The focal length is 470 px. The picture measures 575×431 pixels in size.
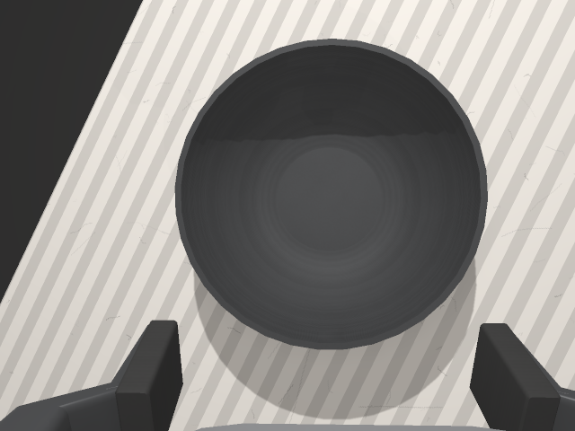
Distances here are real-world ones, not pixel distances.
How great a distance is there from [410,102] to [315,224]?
0.265 ft

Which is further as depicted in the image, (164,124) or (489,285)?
(164,124)

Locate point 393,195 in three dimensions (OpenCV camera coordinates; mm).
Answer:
(57, -11, 257)

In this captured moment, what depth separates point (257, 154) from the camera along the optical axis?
261 mm

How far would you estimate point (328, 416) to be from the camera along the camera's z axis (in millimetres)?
262

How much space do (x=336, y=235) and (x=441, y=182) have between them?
6.2 centimetres

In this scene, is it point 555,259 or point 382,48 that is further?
point 555,259

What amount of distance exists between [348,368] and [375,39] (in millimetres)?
184

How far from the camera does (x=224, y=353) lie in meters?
0.270

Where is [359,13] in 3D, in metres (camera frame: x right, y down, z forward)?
(0.041, -0.114, 0.267)

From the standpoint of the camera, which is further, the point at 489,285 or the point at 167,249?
the point at 167,249

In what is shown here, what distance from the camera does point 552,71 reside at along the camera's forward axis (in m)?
0.254

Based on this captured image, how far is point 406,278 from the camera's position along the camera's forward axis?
237mm

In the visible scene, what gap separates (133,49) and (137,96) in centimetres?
2.8

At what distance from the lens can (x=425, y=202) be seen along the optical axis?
0.803 feet

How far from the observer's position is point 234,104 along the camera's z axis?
23.7cm

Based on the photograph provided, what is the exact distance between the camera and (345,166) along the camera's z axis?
0.857 ft
